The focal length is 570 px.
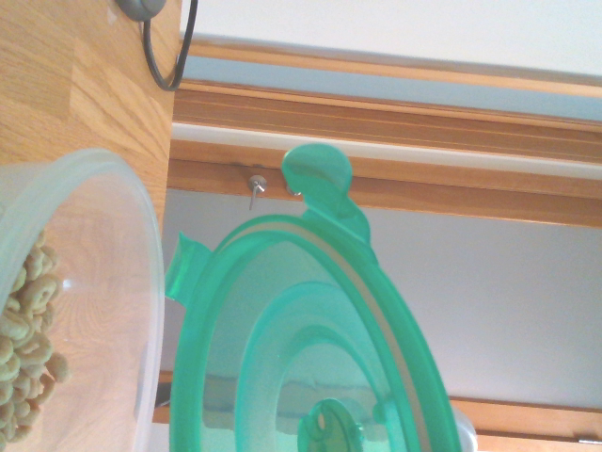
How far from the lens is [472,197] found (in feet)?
6.40

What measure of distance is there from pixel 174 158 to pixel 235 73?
51.3 cm

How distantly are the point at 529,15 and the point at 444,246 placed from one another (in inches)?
46.86

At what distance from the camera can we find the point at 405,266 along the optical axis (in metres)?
1.96

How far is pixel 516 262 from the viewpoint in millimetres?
1956

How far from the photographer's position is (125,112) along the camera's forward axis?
433 mm

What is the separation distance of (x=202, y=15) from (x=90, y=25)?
58.1cm

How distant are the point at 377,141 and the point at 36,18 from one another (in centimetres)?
146.0

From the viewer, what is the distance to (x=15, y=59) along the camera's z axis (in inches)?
10.63

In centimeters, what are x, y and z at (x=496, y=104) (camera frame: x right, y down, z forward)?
(53.3, -32.0, 158.3)

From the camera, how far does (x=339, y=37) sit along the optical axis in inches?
36.38

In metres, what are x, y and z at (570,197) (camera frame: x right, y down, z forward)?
(0.915, -0.082, 1.968)

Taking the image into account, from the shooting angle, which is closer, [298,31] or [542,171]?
[298,31]

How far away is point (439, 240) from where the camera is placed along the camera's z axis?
195.2cm

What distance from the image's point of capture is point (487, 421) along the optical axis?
194.4 centimetres

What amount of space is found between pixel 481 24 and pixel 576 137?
1.03m

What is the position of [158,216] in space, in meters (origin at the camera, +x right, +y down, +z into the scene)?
(-0.141, -0.005, 0.560)

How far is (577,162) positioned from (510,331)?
608mm

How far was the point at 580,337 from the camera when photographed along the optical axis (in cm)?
195.9

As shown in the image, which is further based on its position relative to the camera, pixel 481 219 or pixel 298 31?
pixel 481 219
